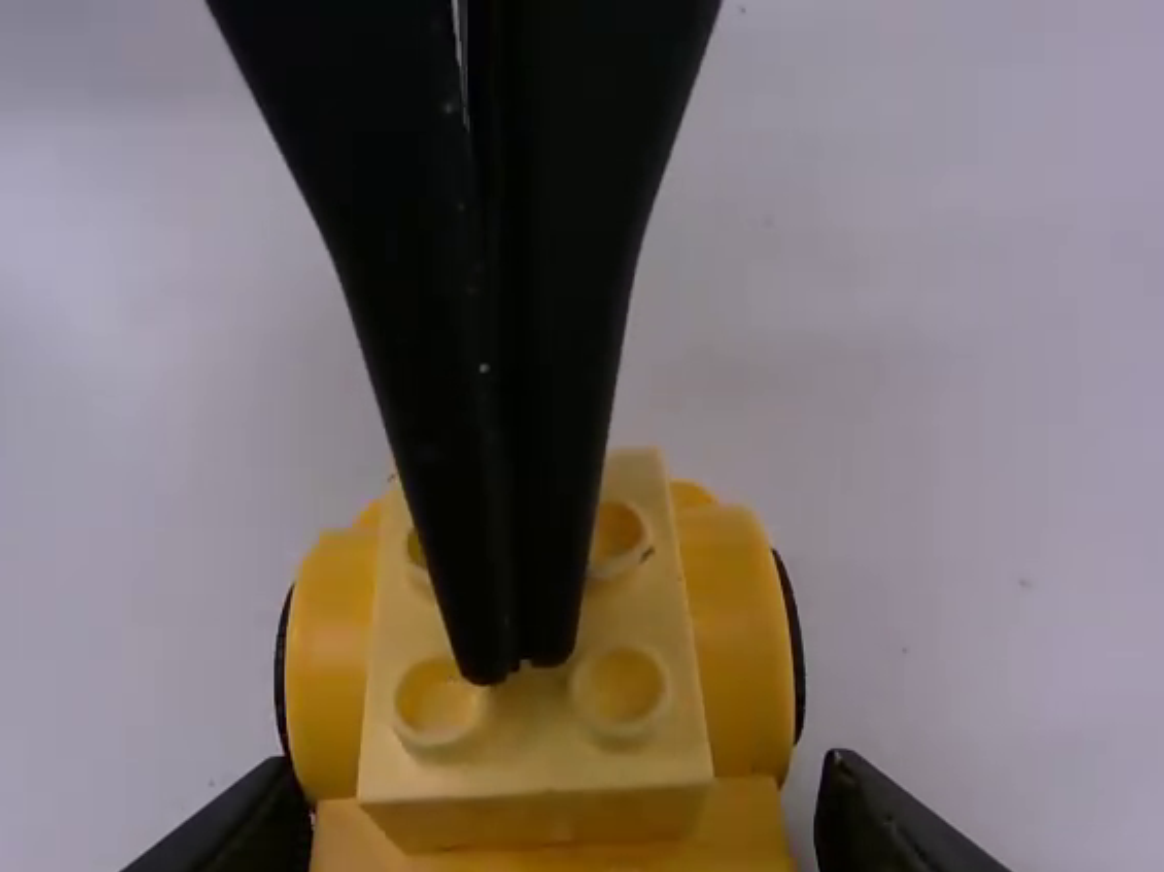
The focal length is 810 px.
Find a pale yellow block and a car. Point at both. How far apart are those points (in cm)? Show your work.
Pale yellow block: pixel (528, 819), depth ≈ 7.3 cm
Car: pixel (746, 652), depth ≈ 8.4 cm
Gap in the image plane ≈ 2.6 cm
Depth gap = 8.4 - 7.3 = 1.1 cm
Total distance = √(gap in the image plane² + depth gap²) = √(2.6² + 1.1²) = 2.8 cm
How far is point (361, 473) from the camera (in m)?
0.140
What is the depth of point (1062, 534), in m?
0.126
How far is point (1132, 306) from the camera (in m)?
0.154
